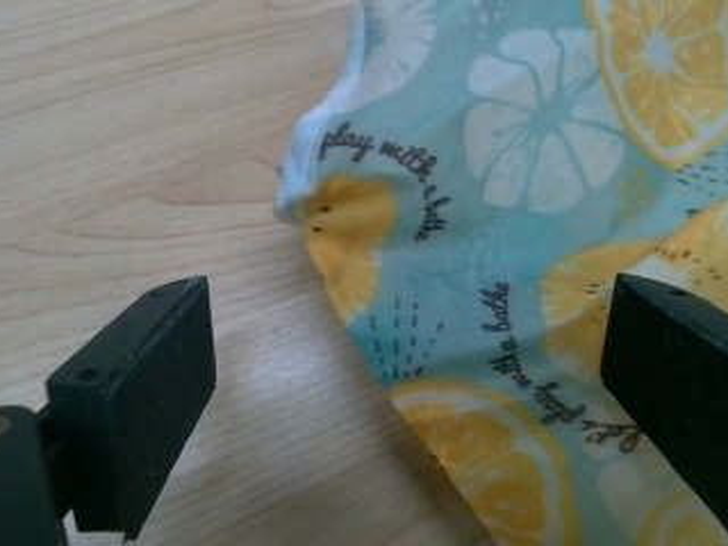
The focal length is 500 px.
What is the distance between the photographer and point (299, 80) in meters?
0.149

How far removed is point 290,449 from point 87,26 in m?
0.137

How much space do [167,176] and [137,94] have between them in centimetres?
2.9

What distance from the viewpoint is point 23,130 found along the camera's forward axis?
133mm

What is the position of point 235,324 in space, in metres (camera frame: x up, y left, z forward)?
(-0.013, 0.032, 0.123)

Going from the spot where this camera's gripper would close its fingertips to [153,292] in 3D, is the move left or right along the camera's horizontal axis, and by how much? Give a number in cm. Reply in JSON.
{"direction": "left", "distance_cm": 4.5}

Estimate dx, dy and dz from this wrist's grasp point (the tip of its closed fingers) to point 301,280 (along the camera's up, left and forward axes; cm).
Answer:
(0.5, 2.4, 1.6)

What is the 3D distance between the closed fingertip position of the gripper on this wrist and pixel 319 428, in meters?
0.035

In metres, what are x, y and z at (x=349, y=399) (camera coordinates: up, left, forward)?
(-0.031, 0.004, 0.121)

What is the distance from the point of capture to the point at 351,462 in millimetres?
116

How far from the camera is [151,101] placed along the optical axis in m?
0.141

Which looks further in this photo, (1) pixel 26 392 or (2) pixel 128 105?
(2) pixel 128 105

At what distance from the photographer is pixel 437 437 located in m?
0.107

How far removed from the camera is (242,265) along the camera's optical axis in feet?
0.422

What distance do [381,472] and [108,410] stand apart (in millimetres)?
73

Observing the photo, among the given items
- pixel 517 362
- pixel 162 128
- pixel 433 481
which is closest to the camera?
pixel 517 362

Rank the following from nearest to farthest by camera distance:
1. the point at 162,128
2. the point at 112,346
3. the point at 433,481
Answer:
1. the point at 112,346
2. the point at 433,481
3. the point at 162,128

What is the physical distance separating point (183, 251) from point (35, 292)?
1.44 inches

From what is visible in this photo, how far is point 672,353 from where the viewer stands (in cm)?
7.9

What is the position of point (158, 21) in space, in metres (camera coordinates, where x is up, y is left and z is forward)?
(0.077, 0.063, 0.150)

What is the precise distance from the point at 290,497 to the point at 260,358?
0.108ft

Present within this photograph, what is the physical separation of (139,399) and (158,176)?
0.272 feet

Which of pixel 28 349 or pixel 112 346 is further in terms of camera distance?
pixel 28 349

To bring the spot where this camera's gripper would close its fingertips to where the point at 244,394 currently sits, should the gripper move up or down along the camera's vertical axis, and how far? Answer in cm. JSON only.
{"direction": "down", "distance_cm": 2.2}

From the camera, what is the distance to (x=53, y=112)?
0.136 metres

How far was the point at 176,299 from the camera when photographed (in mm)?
84
